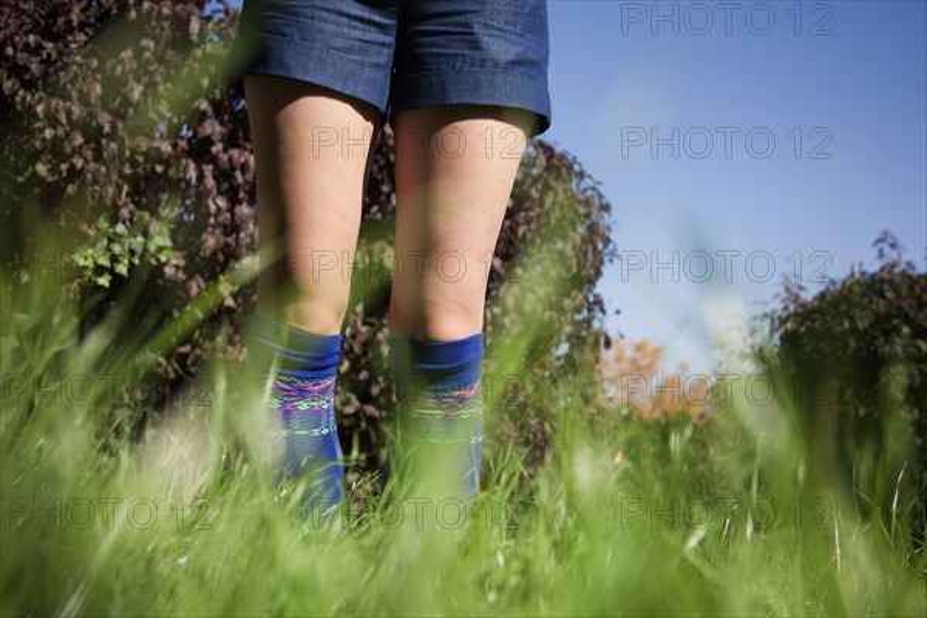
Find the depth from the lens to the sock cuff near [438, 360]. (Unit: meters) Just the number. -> 1.721
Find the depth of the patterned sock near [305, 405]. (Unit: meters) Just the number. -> 1.708
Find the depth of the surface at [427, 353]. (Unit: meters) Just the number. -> 1.726
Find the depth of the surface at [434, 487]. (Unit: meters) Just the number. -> 1.218
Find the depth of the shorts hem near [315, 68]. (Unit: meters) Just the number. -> 1.657
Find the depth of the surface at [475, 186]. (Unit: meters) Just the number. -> 1.691
